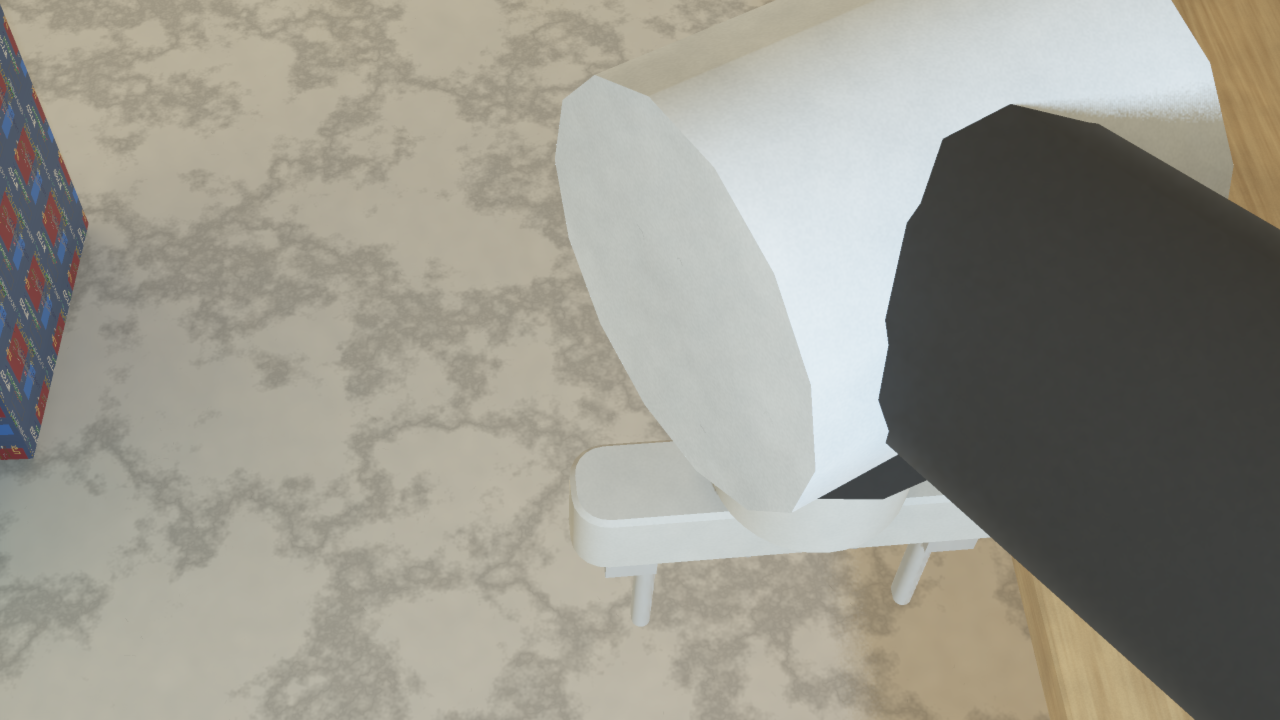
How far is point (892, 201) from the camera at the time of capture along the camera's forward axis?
11.99 inches

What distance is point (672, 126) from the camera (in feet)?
1.003

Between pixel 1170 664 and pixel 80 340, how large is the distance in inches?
61.69

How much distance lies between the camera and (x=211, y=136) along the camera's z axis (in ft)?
6.121

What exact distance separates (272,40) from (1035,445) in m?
1.836

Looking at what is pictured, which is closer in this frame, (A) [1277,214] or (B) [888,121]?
(B) [888,121]

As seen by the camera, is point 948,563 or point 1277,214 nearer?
point 1277,214

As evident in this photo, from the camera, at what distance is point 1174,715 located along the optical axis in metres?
0.715

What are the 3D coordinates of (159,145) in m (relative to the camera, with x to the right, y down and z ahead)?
(-0.581, -0.259, 1.856)

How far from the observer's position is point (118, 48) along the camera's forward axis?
1.968 metres

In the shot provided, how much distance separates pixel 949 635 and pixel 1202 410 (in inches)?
48.35

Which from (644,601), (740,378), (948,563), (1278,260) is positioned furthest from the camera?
(948,563)

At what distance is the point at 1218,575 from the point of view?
0.248 m

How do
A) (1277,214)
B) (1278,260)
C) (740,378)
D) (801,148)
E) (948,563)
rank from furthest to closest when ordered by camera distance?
(948,563) > (1277,214) > (740,378) > (801,148) > (1278,260)

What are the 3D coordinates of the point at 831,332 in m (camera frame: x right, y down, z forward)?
(0.038, -0.005, 0.301)

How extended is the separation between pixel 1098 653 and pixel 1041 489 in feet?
1.618

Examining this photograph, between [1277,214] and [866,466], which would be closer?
[866,466]

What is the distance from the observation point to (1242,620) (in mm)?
245

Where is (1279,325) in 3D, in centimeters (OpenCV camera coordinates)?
(10.8, -0.6, 25.9)

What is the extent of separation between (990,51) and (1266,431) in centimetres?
10.8

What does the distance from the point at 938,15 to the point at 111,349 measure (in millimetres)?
1476

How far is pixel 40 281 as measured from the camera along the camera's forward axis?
1.604m

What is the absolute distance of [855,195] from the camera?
0.994 ft
